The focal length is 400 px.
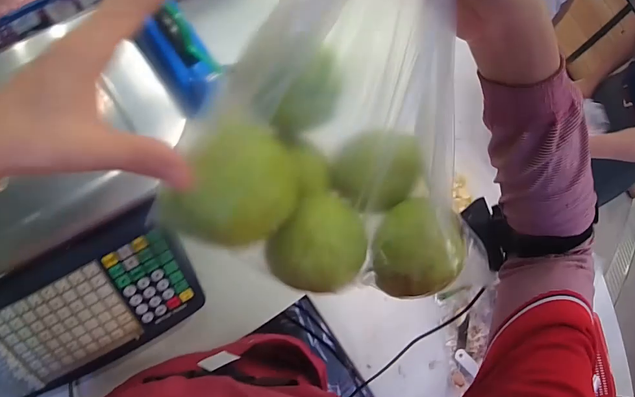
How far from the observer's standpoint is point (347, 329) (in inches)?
22.92

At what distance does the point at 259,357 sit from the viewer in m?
0.452

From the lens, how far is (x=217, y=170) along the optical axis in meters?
0.224

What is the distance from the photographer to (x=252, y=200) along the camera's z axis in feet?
0.751

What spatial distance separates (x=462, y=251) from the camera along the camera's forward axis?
285 mm

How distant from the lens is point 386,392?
568 mm

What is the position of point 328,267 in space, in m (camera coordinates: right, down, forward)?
(0.008, 0.044, 0.258)

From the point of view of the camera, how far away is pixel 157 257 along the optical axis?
1.337ft

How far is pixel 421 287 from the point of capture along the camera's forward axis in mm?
280

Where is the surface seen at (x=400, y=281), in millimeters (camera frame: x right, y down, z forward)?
(62, 60, 282)

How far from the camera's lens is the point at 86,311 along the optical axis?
0.371 metres

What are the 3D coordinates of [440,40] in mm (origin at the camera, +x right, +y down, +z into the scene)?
(76, -87, 212)
